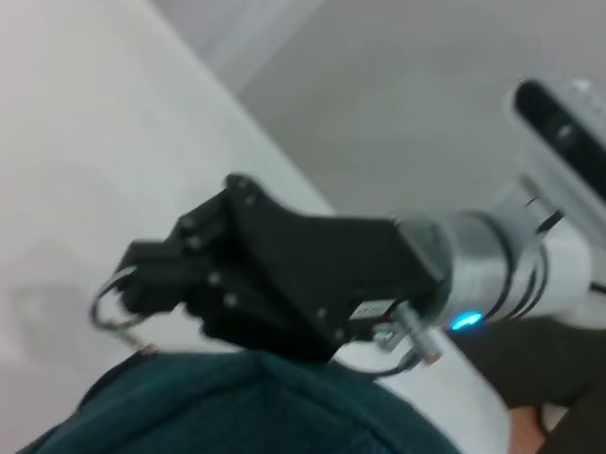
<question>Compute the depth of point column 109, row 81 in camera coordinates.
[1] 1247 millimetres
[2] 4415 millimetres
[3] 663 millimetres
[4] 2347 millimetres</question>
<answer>3</answer>
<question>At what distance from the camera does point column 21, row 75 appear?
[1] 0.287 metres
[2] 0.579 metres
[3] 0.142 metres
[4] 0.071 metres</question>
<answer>2</answer>
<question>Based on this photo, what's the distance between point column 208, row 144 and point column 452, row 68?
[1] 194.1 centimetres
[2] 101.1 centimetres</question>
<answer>2</answer>
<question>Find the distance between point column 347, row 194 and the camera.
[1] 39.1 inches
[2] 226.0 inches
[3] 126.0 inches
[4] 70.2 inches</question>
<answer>4</answer>
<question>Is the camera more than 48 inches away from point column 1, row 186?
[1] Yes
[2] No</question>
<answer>2</answer>
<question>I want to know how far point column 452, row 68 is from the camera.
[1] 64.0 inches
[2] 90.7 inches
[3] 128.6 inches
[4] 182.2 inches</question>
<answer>1</answer>
